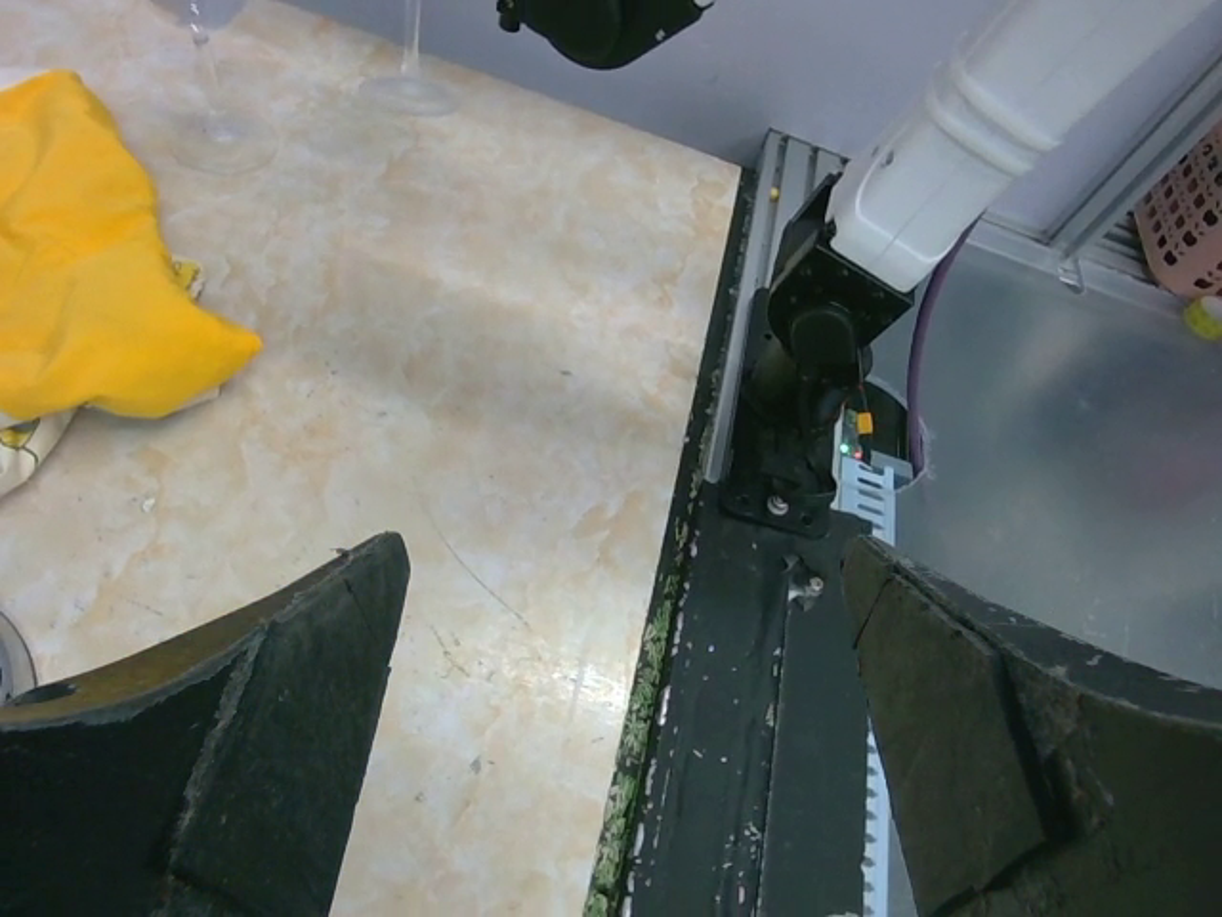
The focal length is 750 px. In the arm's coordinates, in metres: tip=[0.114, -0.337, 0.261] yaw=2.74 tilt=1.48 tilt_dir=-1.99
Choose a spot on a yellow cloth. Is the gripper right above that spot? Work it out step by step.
Yellow cloth: pixel (100, 325)
Spot straight below the gripper: (521, 792)
Error right in the picture: about -0.226 m
Error up in the picture: about 0.185 m
Picture right, in the arm's axes = (cos(yaw), sin(yaw)) = (cos(2.74), sin(2.74)) = (-0.920, 0.391)
Picture up, in the arm's axes = (-sin(yaw), cos(yaw)) = (-0.391, -0.920)
Move = error right * picture right + error up * picture up = -0.226 * (-0.920, 0.391) + 0.185 * (-0.391, -0.920) = (0.136, -0.259) m
New position = tip + move = (0.114, -0.337) + (0.136, -0.259) = (0.250, -0.596) m
Length of the move = sqrt(0.136^2 + (-0.259)^2) = 0.293 m
Lined up (within 0.02 m)? 0.293 >= 0.02, so no
